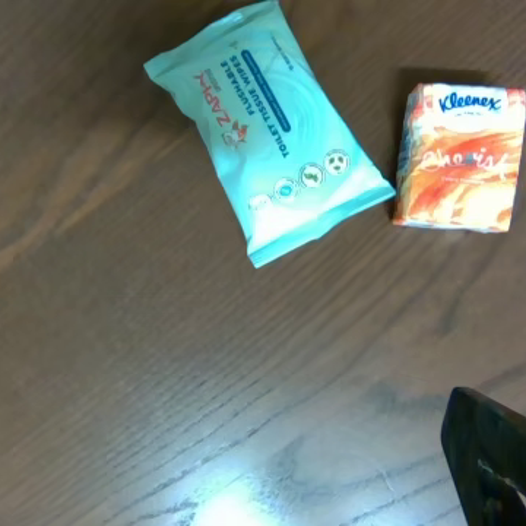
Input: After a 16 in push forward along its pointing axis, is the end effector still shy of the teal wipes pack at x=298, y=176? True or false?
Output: False
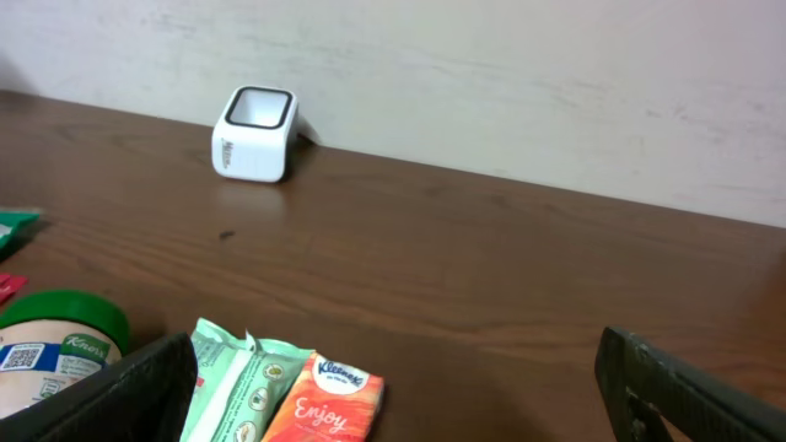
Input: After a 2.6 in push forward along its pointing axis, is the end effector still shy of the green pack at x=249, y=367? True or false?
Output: True
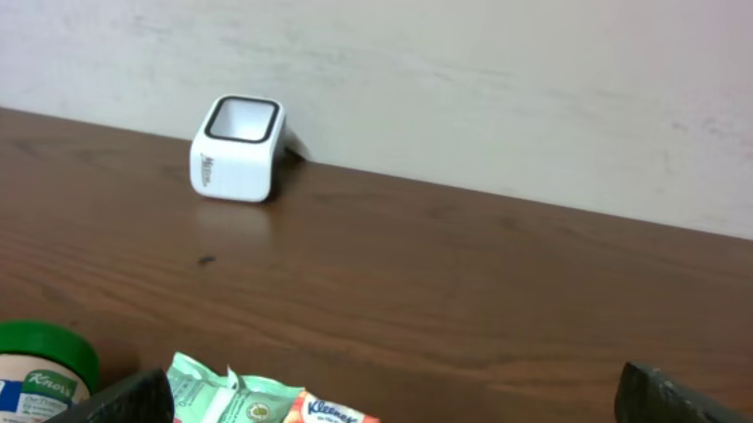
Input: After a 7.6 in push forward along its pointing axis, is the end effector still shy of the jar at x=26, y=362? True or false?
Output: False
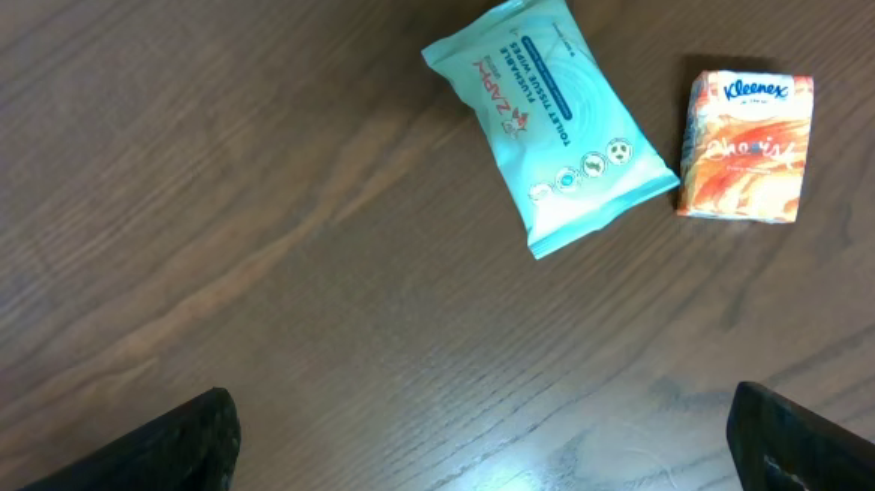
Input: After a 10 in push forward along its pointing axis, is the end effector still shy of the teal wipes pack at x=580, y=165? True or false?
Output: False
